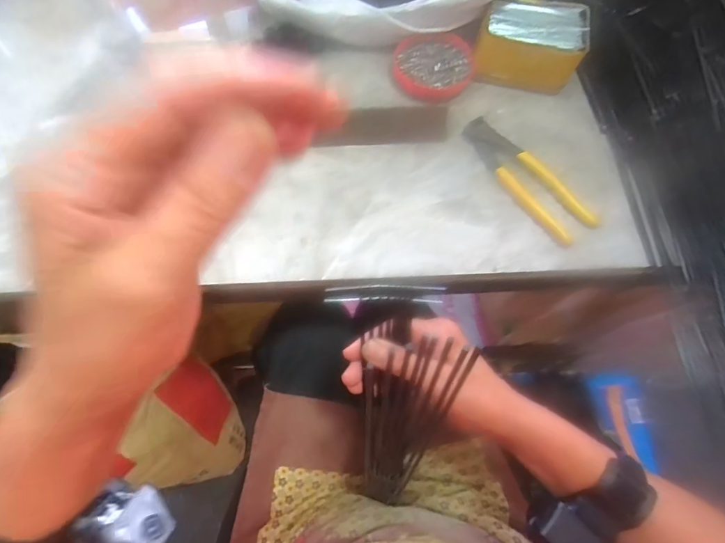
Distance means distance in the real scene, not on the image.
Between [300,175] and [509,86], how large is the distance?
0.872 feet

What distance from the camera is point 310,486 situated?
475 mm

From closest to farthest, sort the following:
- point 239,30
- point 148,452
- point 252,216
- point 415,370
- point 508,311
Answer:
point 415,370
point 252,216
point 239,30
point 148,452
point 508,311

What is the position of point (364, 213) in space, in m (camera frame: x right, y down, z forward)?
(0.000, -0.060, 0.425)

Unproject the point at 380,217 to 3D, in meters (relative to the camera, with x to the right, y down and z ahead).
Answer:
(0.017, -0.055, 0.422)

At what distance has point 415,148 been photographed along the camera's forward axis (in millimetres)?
452

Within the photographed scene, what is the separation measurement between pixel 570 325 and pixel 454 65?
71.9cm

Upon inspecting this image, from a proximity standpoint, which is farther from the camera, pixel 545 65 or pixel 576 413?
pixel 576 413

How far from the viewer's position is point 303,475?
478 millimetres

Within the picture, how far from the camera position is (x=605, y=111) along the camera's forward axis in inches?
19.96

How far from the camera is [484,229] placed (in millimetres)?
433

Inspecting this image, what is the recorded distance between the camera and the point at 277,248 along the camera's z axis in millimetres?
404

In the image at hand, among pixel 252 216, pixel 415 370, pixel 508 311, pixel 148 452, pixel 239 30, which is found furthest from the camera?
pixel 508 311

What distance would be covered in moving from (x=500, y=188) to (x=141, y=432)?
0.690 m

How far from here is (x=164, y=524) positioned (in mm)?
206

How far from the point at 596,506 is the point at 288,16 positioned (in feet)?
1.845

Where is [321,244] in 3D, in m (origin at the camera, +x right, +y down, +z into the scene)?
(-0.043, -0.027, 0.413)

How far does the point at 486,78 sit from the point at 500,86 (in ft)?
0.063

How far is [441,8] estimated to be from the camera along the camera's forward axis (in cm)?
46.8

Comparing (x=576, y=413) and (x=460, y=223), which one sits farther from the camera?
(x=576, y=413)

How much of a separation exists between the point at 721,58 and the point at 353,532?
60.5cm

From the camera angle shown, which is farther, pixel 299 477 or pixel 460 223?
pixel 299 477

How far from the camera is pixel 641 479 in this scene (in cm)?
33.1
